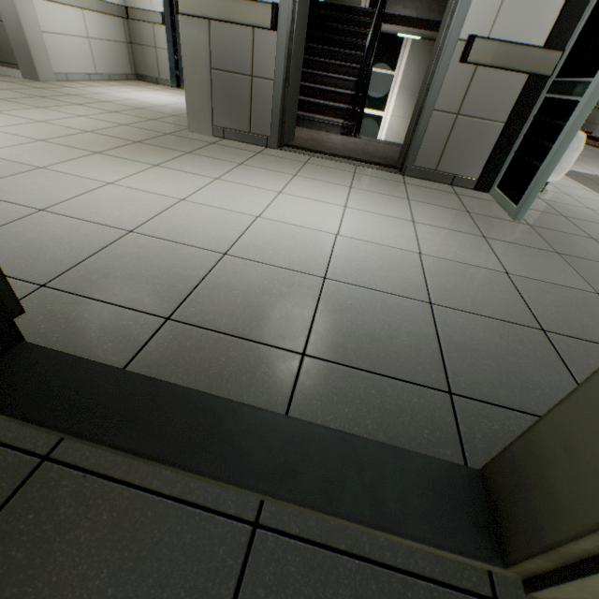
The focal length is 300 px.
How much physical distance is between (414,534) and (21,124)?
403 centimetres

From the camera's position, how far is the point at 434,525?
660mm

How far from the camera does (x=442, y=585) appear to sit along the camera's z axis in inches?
23.8

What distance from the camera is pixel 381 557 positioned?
0.62 meters

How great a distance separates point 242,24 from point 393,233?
96.5 inches

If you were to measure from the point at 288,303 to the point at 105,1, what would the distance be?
7403 mm

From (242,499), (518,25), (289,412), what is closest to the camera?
(242,499)

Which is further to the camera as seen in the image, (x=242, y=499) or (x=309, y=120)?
(x=309, y=120)

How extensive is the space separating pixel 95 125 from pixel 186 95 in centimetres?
96

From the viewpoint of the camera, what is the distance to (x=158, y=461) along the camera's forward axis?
68 cm

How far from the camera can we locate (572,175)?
4.68m

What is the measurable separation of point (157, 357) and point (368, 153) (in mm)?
3794

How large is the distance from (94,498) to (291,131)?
387 centimetres

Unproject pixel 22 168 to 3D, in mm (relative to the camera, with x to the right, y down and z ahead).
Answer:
(-1793, -852, 1941)

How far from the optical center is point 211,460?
699mm

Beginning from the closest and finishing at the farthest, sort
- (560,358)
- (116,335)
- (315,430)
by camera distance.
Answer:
(315,430), (116,335), (560,358)

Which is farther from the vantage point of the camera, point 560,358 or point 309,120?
point 309,120

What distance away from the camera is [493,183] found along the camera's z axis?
302cm

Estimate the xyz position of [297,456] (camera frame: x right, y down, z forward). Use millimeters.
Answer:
(-6, 384, 734)

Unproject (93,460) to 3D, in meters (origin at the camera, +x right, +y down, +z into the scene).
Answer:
(-0.48, 0.37, 0.69)

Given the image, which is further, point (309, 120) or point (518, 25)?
point (309, 120)

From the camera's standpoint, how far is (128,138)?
2811mm

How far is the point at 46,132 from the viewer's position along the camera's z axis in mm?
2611
